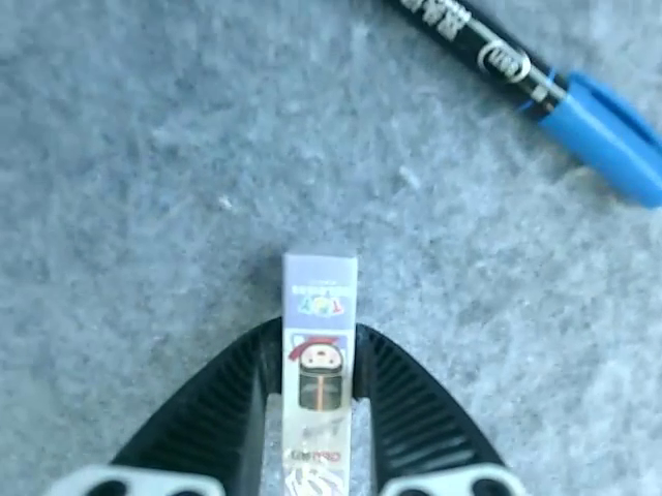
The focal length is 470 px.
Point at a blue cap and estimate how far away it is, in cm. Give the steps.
Pixel: (592, 123)
Opposite edges: (594, 166), (636, 114)
Span in pixels = sqrt((636 - 594)**2 + (166 - 114)**2) = 67 px
Actual span ~ 1.6 cm
Distance = focal length * actual span / span in pixels = 470 * 1.6 / 67 = 11.2 cm
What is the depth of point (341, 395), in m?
0.113
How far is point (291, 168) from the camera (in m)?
0.119
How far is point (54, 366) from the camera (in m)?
0.131
